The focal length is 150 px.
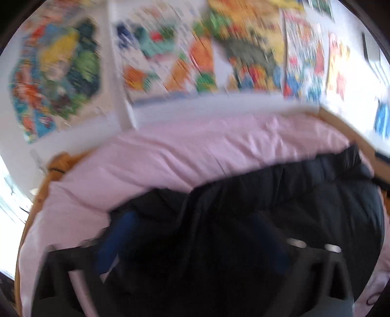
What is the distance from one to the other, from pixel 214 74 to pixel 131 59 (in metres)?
0.247

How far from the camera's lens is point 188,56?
0.332 metres

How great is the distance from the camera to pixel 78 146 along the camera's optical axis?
17.61 inches

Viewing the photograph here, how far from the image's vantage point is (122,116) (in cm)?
42.0

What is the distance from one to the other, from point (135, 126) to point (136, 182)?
0.259 meters

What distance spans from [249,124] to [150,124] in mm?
305

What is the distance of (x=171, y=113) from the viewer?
44.5 centimetres

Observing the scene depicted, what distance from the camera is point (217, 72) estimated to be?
0.377 m

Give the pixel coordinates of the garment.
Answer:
(268,207)

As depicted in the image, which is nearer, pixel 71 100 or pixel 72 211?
pixel 72 211

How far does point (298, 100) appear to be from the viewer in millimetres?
461

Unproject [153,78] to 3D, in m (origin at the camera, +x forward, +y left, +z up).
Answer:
(0.356, 0.108, 0.251)

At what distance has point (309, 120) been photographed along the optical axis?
396 millimetres

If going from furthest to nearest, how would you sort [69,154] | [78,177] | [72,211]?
1. [69,154]
2. [78,177]
3. [72,211]

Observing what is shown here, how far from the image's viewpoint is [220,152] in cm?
32.8

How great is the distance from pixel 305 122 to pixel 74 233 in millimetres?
686

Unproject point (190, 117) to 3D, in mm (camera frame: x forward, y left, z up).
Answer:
(459, 6, 162)

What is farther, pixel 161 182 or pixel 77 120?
pixel 77 120
